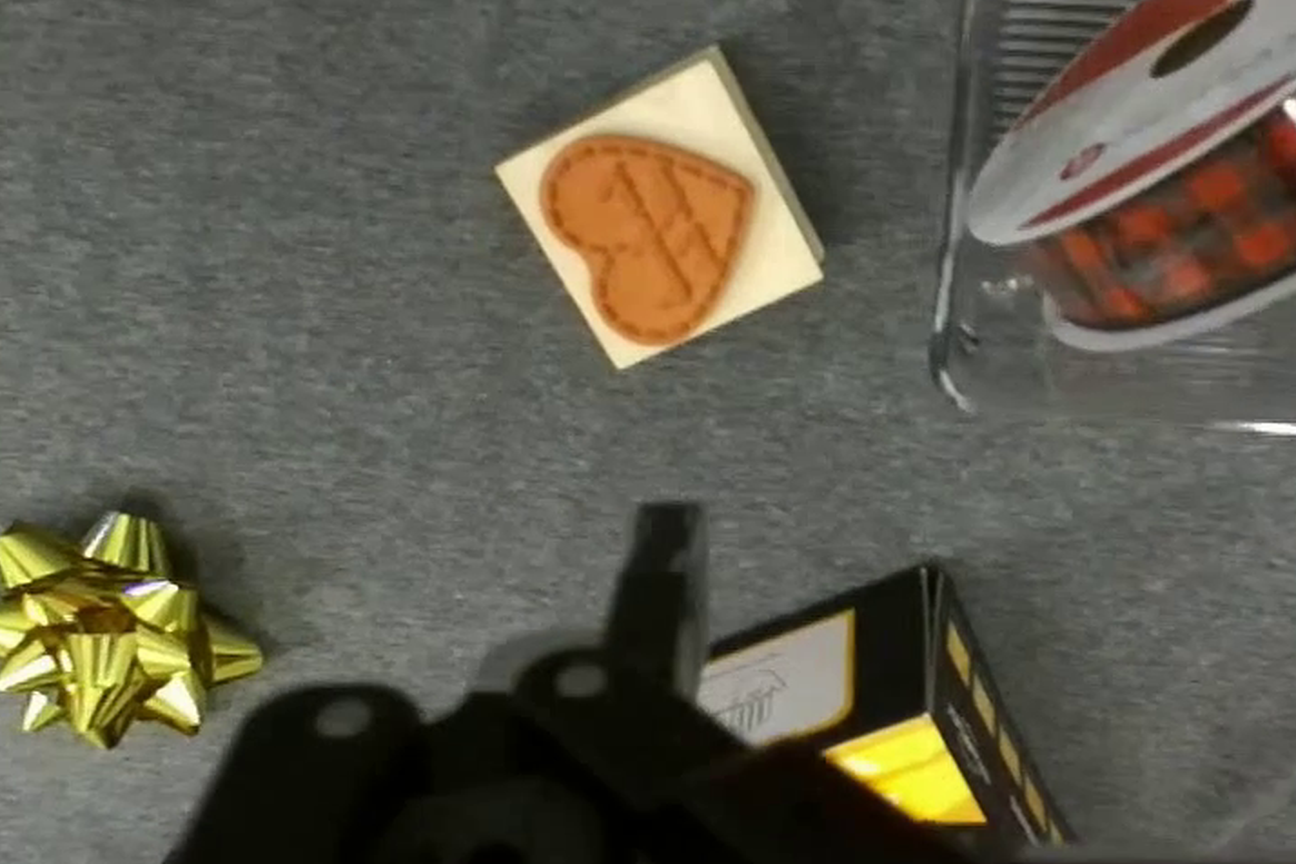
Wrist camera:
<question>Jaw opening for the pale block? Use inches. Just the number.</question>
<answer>2.1</answer>
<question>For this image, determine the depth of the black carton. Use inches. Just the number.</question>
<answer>11.4</answer>
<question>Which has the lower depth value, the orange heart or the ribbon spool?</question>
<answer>ribbon spool</answer>
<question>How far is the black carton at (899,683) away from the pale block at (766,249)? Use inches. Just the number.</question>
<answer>3.9</answer>
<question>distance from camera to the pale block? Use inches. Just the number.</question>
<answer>11.0</answer>
